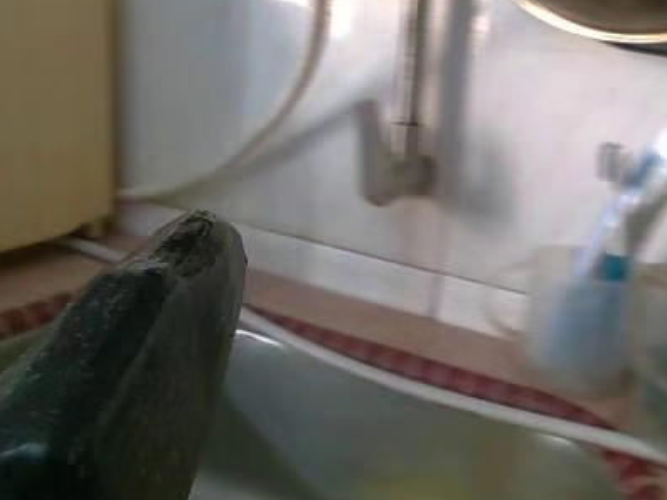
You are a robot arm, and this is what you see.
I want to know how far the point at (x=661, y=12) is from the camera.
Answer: approximately 33.5 centimetres
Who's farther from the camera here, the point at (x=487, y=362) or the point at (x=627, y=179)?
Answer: the point at (x=487, y=362)
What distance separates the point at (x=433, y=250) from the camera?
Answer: approximately 49.3 centimetres
